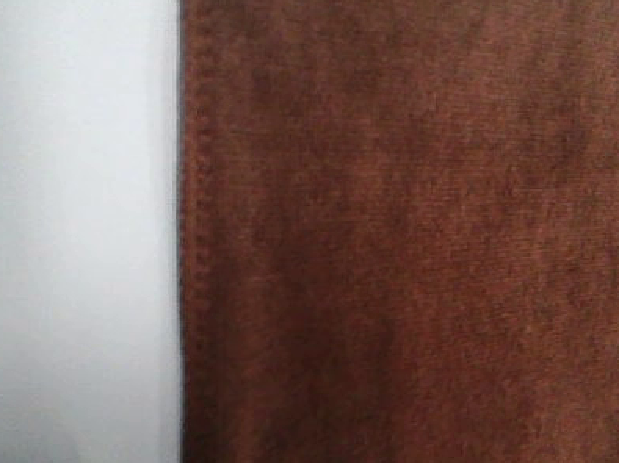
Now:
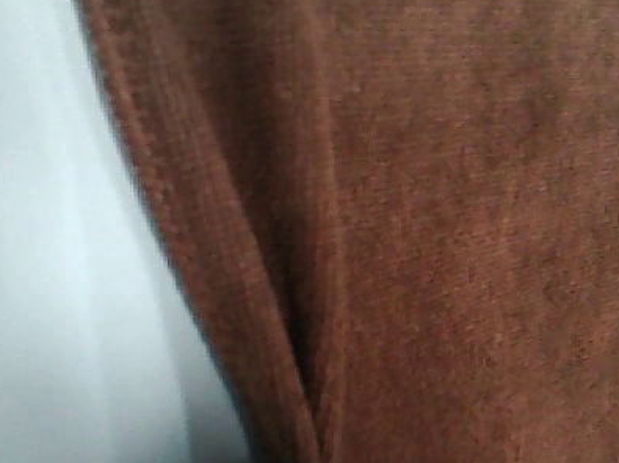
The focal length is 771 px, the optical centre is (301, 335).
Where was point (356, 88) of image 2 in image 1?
[432, 107]
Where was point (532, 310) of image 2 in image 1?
[557, 310]
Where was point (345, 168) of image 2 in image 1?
[420, 169]
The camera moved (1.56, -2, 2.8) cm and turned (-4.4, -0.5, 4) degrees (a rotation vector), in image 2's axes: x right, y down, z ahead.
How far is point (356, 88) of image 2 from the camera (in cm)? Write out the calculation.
In image 1: (432, 107)
Lens distortion: small
Corrected for the turn = (432, 107) rotated by (4.4, 0.5, -4) degrees = (424, 31)
Shift in x = 424 − 356 = 68 px
Pixels from centre = 424 − 301 = 123 px
Depth = (focal length × move right − pixels from centre × move ahead) / shift = (771 × 1.56 − 123 × 2.8) / 68 = (1202.76 − 344.4) / 68 = 858.36 / 68 = 12.6 cm
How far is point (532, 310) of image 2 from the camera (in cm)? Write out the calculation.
In image 1: (557, 310)
Lens distortion: small
Corrected for the turn = (557, 310) rotated by (4.4, 0.5, -4) degrees = (562, 232)
Shift in y = 232 − 310 = -78 px
Pixels from centre = 232 − 335 = -103 px
Depth = (focal length × move down − pixels from centre × move ahead) / shift = (771 × (-2) − (-103) × 2.8) / (-78) = (-1542 − (-288.4)) / (-78) = -1253.6 / (-78) = 16.1 cm
